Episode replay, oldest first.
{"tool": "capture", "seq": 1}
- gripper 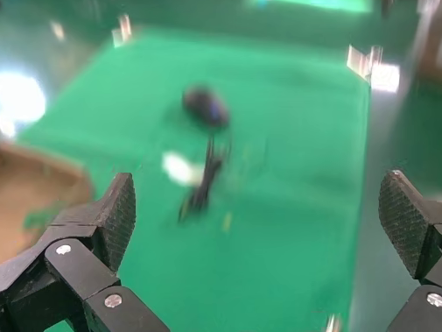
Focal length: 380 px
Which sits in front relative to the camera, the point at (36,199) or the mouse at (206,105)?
point at (36,199)
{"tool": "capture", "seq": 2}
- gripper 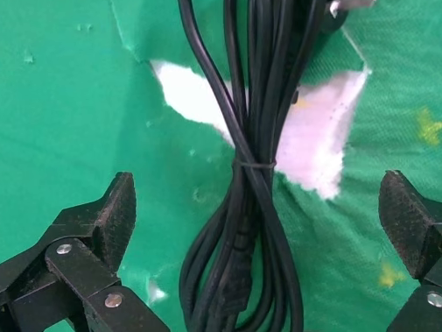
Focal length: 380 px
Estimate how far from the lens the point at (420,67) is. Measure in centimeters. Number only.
17.4
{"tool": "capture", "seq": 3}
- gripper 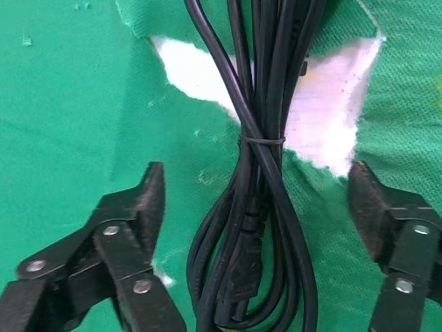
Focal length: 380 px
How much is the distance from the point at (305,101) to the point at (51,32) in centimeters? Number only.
14.8
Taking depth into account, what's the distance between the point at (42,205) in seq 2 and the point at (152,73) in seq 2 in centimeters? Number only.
10.8
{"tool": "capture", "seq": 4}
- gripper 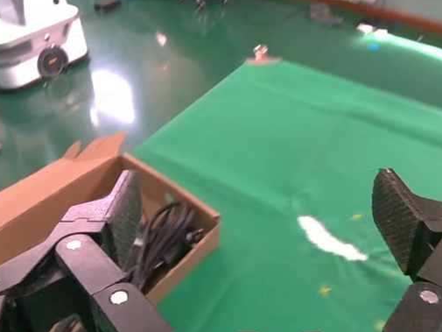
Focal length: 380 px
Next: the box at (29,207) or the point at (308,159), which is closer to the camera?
box at (29,207)
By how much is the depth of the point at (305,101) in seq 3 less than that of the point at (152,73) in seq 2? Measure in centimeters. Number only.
3.3
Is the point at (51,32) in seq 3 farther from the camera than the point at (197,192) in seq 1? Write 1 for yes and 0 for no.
0
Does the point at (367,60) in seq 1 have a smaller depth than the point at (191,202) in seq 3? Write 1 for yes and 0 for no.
0
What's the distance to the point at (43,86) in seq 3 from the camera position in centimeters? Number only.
22.3
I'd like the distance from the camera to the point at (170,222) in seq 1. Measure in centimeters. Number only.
49.9
